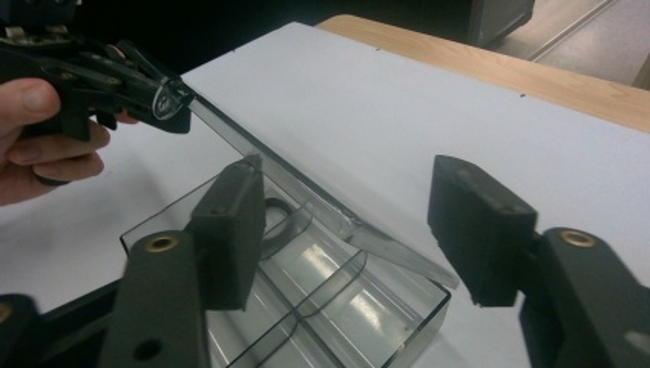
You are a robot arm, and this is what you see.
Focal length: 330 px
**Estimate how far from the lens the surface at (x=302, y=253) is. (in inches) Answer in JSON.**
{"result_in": 9.7}

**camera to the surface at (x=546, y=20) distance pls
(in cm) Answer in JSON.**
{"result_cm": 188.5}

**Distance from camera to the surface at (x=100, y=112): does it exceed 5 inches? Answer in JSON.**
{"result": true}

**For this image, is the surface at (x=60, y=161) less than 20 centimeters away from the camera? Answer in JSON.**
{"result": false}

